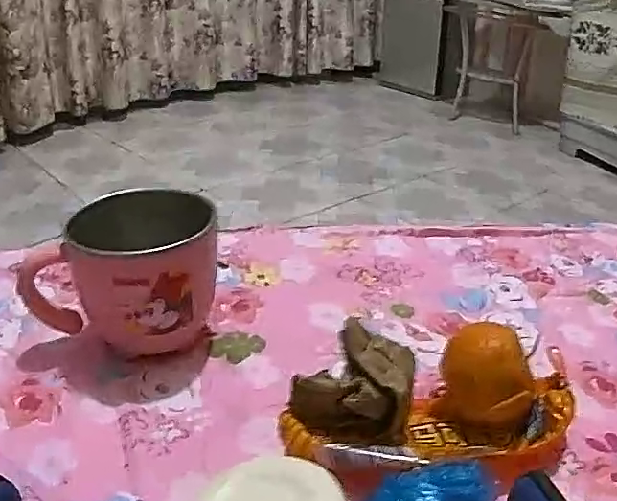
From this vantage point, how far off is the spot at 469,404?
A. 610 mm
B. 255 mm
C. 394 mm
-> B. 255 mm
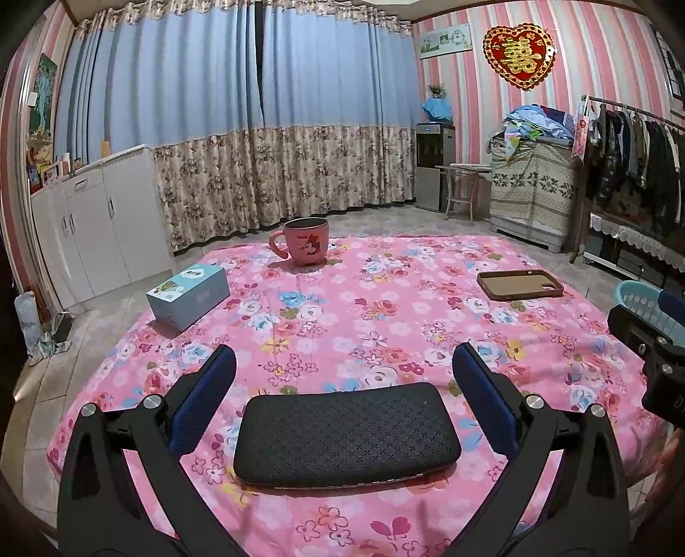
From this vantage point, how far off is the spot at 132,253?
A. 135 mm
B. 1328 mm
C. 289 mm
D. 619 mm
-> B. 1328 mm
